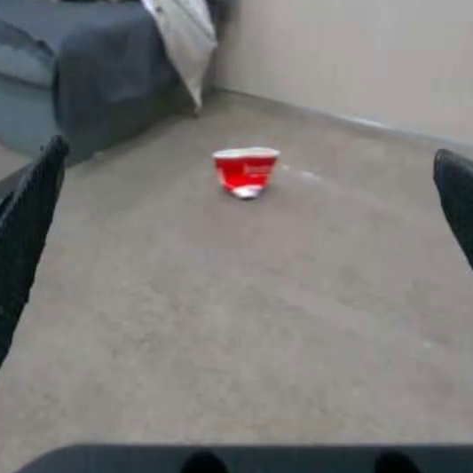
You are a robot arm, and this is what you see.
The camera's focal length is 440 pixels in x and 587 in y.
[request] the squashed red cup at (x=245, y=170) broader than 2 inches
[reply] yes
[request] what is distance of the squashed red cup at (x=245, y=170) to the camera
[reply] 41 inches
